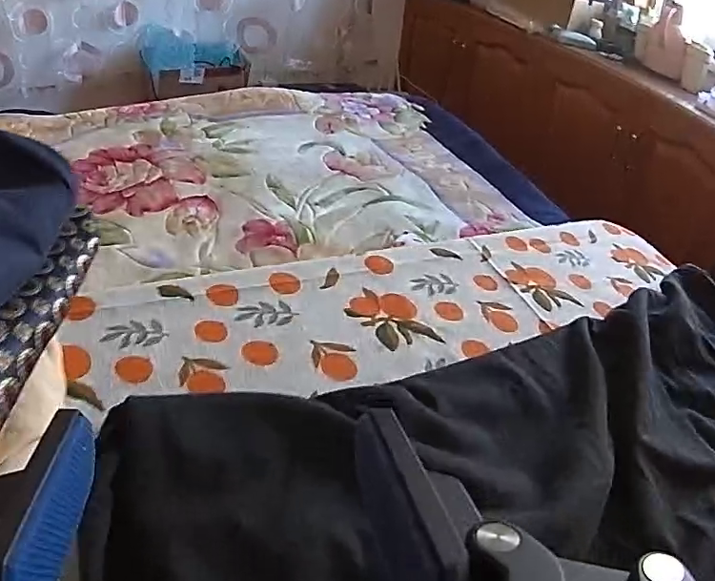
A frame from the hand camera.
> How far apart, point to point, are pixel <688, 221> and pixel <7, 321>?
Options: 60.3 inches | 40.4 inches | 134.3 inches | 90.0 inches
60.3 inches
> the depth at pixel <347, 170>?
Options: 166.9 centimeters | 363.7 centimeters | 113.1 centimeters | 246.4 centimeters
113.1 centimeters
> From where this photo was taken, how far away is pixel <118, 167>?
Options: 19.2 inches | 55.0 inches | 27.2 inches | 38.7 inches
38.7 inches
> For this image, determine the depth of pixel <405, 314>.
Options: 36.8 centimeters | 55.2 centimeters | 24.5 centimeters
36.8 centimeters
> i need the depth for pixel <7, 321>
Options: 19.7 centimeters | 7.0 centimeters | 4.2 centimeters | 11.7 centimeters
19.7 centimeters
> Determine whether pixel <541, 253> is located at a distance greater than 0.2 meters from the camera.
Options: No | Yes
Yes
